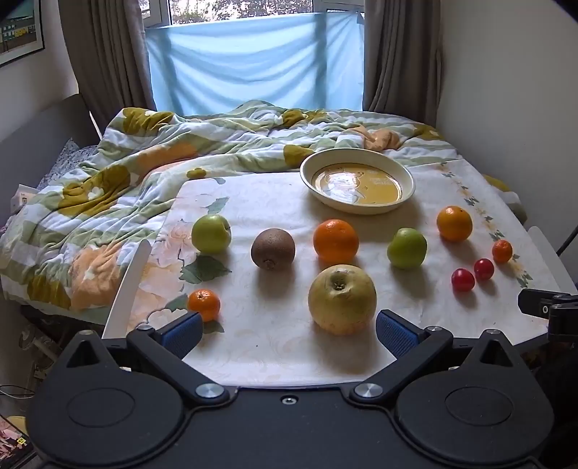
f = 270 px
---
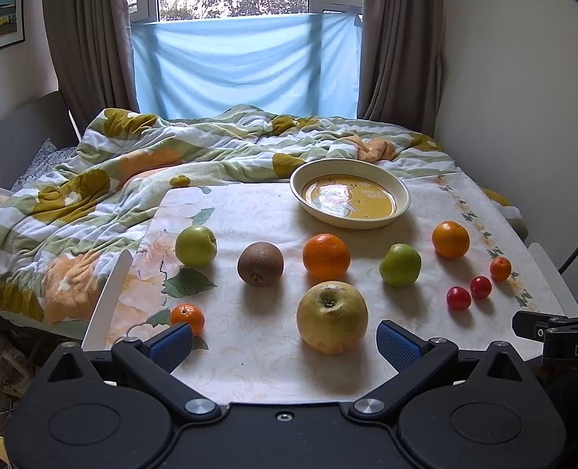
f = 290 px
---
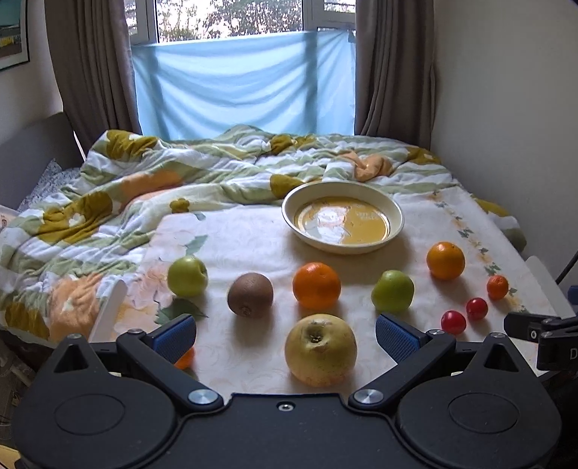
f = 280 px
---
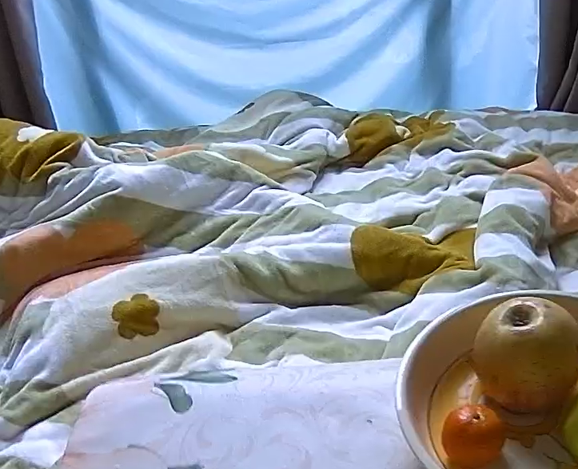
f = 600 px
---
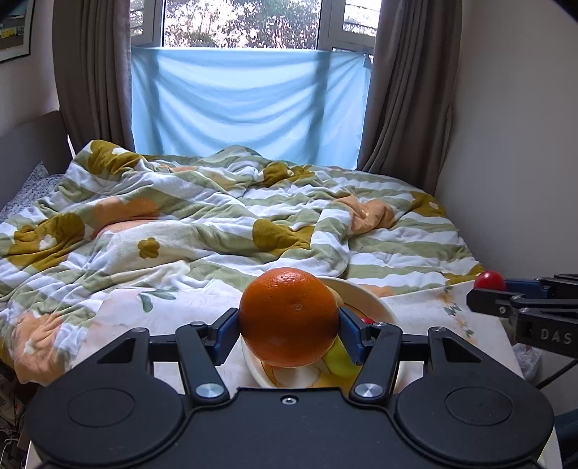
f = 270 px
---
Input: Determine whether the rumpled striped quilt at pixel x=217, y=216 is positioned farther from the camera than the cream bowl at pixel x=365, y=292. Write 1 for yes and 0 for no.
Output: 1
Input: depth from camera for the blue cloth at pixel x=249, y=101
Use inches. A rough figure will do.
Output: about 49 inches
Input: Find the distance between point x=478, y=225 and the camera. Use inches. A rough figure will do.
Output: about 37 inches
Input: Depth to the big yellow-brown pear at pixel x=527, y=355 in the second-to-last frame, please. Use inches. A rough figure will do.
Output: about 12 inches
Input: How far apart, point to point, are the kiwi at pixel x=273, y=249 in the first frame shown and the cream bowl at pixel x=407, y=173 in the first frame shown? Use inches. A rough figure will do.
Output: about 12 inches
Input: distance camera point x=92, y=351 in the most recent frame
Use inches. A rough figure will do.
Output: about 11 inches
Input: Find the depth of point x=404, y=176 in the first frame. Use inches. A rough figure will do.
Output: about 17 inches
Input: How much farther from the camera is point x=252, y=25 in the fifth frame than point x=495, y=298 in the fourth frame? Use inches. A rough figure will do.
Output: 24 inches
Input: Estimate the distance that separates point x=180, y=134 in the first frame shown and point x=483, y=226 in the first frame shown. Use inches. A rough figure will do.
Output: about 40 inches
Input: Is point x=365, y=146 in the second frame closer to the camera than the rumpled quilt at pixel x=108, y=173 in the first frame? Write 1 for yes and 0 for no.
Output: 0
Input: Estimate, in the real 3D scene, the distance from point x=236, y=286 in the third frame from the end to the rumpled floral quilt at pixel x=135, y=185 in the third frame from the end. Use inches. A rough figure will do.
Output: about 32 inches
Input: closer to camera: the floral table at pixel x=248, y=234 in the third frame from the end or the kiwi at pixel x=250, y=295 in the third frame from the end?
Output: the kiwi
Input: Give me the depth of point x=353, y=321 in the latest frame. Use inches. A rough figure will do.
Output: about 5 inches
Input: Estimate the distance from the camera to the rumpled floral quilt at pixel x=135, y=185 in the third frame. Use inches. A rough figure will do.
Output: about 35 inches
